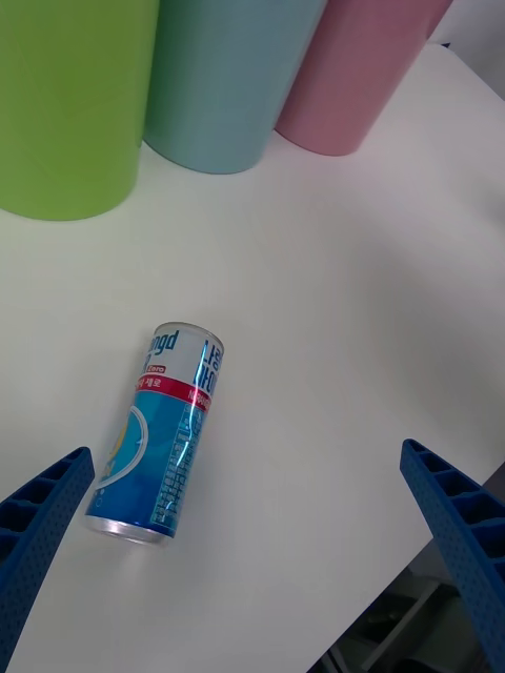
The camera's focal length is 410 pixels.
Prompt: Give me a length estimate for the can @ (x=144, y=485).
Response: About 13 centimeters.

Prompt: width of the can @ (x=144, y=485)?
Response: About 4 centimeters.

